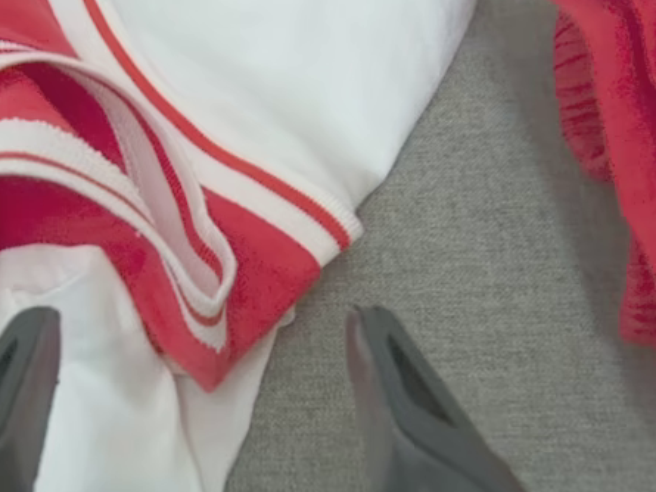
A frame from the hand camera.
> In this photo, does the spot at pixel (314, 237) lie less than 0.07 meters from the point the shot was taken from? (yes/no)
no
> Which is farther from the spot the photo was taken from, the spot at pixel (386, 264) or the spot at pixel (165, 274)?
the spot at pixel (386, 264)
> I want the one farther from the camera, the spot at pixel (618, 444) or the spot at pixel (342, 86).
the spot at pixel (342, 86)
> I'd like to know the distance between the spot at pixel (569, 352) and the spot at pixel (314, 237).
about 0.063 meters
> Tell me the distance from the viewpoint to the spot at pixel (591, 318).
about 0.172 meters
> So how far away from us is the spot at pixel (569, 352) in this picture?
about 0.167 meters
